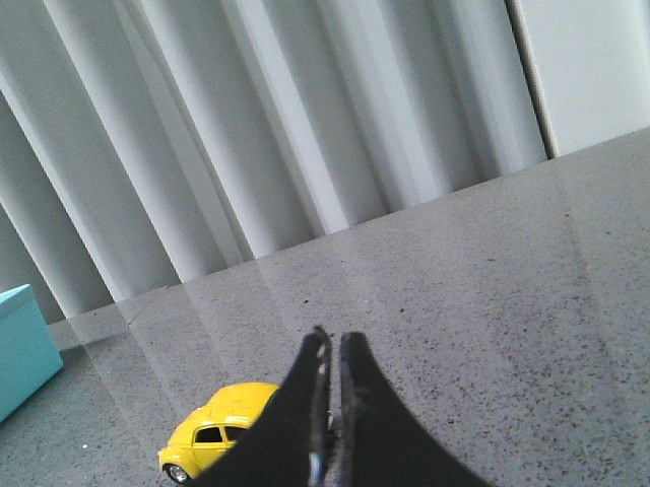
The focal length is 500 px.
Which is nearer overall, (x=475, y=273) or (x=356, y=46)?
(x=475, y=273)

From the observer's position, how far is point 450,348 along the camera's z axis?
325 mm

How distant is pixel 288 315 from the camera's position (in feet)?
1.569

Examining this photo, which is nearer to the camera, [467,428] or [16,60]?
[467,428]

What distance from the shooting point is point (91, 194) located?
2.385ft

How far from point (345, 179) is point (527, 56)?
26.8cm

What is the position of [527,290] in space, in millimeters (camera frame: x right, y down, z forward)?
(142, 41, 357)

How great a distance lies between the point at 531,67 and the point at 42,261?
0.738 metres

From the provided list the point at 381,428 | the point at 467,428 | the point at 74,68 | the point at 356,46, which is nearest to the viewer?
the point at 381,428

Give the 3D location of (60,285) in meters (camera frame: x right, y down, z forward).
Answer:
(-0.415, 0.082, 0.775)

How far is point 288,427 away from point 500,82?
2.030 feet

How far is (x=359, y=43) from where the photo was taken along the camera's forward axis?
637 mm

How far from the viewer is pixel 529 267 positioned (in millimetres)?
389

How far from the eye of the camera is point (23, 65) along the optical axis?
2.209 ft

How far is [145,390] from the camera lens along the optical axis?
43.9 cm

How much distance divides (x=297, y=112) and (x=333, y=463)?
0.477 m

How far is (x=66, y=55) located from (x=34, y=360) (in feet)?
1.348

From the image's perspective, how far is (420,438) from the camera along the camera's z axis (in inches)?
2.84

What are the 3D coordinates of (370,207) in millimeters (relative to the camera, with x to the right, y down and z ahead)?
(58, -36, 703)

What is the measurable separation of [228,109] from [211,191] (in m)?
0.126

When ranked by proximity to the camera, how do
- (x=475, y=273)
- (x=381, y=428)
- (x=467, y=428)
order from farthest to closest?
(x=475, y=273) → (x=467, y=428) → (x=381, y=428)

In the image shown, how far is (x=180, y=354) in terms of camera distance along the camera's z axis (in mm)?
485

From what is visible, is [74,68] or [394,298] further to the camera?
[74,68]
